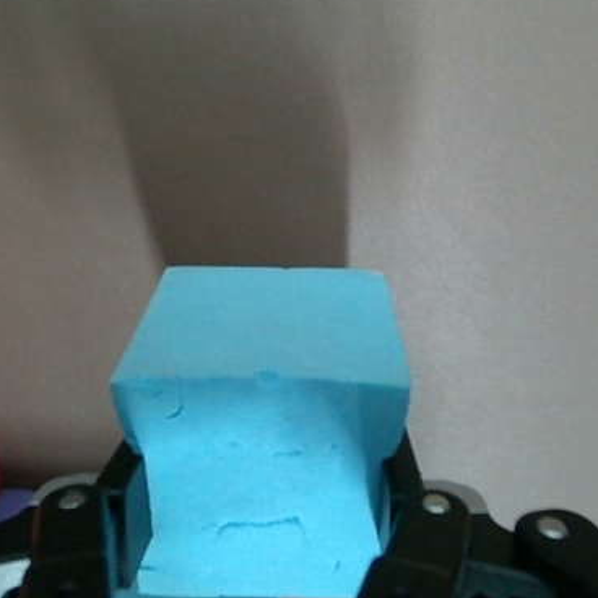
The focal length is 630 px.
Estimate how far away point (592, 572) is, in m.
0.096
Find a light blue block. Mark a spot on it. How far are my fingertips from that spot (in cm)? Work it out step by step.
Where the fingertips would meet: at (271, 467), depth ≈ 16.4 cm
Light blue block: at (260, 384), depth ≈ 12.8 cm
Forward = object depth - fingertip depth = 12.8 - 16.4 = -3.6 cm
Right of the fingertips ≈ 0.0 cm
Down from the fingertips ≈ -3.1 cm
Total distance = √(forward² + right² + down²) = √((-3.6)² + 0.0² + (-3.1)²) = 4.8 cm
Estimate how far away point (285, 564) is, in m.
0.146
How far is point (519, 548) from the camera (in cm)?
10.7
